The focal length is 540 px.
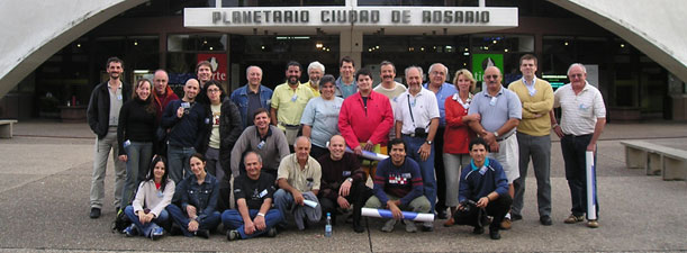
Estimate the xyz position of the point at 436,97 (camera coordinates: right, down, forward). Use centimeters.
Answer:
(104, -33, 600)

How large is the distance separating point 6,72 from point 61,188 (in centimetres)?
1097

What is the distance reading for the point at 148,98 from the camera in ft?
19.0

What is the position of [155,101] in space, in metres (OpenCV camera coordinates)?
(-2.07, -0.27, 5.91)

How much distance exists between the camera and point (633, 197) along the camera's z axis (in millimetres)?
6852

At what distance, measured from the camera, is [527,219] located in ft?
19.0

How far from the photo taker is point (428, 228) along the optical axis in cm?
529

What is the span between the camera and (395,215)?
16.8 ft

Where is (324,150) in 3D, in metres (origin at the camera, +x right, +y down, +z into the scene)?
(-0.21, 0.26, 5.91)

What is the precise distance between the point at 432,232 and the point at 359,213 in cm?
74

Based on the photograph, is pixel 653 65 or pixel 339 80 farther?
pixel 653 65

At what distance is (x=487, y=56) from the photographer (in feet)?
61.6

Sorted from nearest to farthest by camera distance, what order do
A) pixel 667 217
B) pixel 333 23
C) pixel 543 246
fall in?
pixel 543 246 → pixel 667 217 → pixel 333 23

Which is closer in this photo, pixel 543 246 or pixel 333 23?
pixel 543 246

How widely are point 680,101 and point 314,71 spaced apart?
20115mm

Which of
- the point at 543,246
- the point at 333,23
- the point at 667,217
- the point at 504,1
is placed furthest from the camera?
the point at 504,1

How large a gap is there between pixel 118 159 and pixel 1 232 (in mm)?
1311

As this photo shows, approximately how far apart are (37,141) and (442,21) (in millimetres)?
11283

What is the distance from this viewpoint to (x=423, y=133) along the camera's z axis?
567 centimetres

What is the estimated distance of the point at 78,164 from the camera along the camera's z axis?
965cm

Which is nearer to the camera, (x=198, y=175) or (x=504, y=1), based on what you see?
(x=198, y=175)

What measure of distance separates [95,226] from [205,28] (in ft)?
37.9

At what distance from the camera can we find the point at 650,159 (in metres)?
8.52
